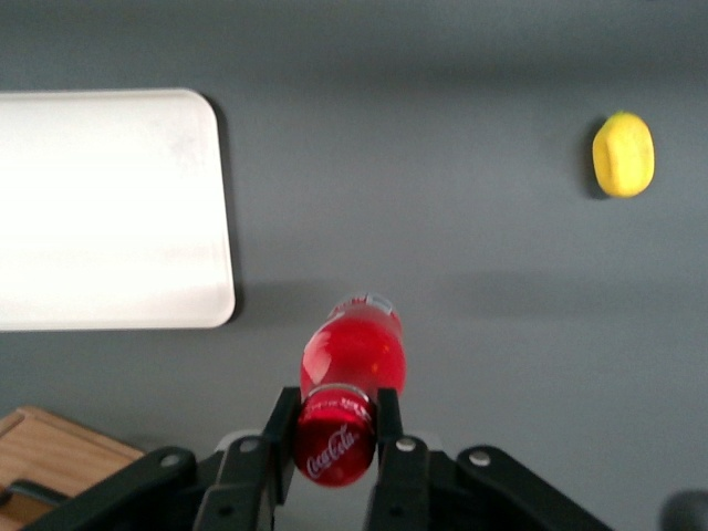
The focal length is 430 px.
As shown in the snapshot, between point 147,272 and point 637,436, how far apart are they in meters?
0.65

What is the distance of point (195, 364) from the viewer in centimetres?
52.1

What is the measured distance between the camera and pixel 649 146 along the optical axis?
420mm

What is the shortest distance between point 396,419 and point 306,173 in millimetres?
375

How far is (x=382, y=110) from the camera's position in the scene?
0.45 meters

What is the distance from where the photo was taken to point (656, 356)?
523 millimetres

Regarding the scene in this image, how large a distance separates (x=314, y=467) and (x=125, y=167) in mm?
442

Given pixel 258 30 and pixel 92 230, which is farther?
pixel 92 230

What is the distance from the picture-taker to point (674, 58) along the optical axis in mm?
437

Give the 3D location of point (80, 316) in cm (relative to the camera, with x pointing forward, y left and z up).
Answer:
(50.3, 33.2, -6.1)

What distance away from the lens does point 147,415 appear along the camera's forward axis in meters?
0.54

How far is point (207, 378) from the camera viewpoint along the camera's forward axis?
0.53m

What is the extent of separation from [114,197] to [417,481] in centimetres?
48.7

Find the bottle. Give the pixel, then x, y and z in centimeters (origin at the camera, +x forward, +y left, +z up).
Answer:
(353, 355), at (17.3, 0.2, -3.6)

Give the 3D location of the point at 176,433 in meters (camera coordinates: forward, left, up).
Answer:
(0.546, 0.235, -0.215)

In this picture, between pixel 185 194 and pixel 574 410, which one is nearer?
pixel 185 194

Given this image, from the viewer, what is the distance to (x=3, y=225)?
0.47 m

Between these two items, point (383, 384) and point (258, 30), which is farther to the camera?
point (258, 30)
